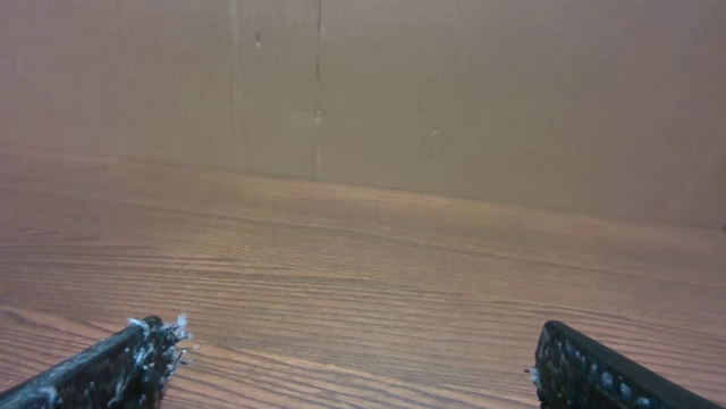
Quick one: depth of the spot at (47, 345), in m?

The camera is 0.303m from the spot at (47, 345).

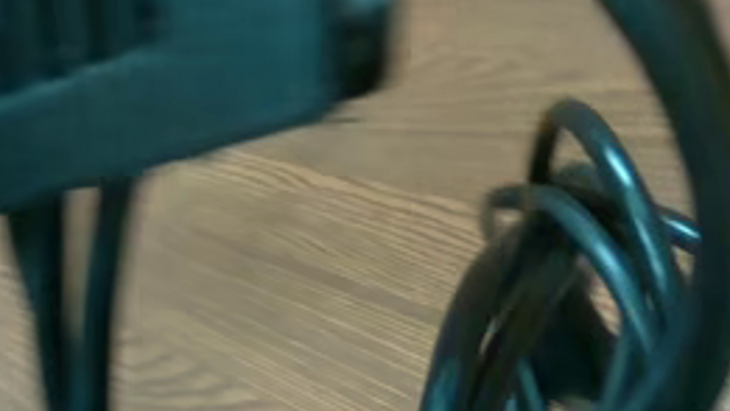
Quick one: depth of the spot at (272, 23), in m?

The camera is 0.071m from the spot at (272, 23).

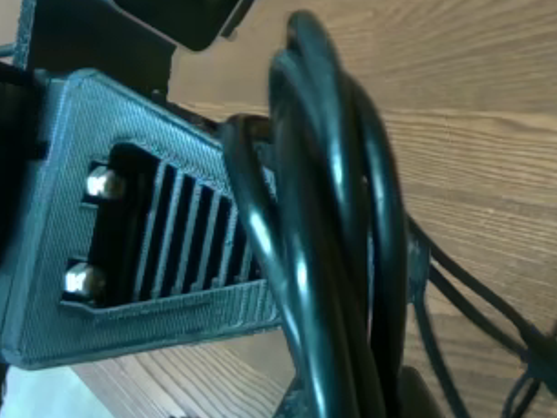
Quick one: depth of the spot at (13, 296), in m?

The camera is 0.138m from the spot at (13, 296).

